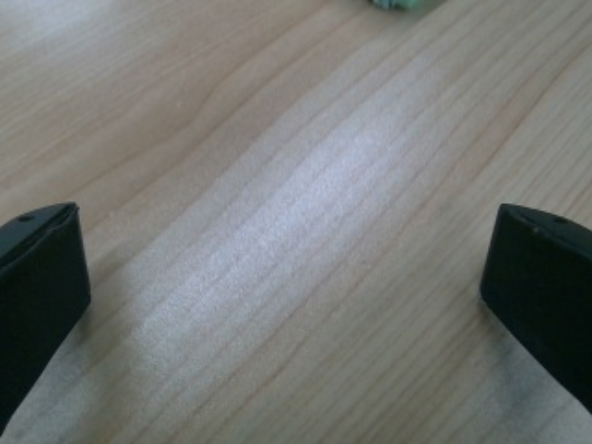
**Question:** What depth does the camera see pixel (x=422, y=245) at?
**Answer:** around 0.108 m

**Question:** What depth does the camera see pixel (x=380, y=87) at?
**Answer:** around 0.129 m

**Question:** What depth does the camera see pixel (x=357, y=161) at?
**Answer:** around 0.117 m

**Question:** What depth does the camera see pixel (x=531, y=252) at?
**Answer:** around 0.077 m

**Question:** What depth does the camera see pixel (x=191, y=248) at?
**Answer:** around 0.102 m

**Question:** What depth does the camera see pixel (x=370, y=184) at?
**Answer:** around 0.114 m

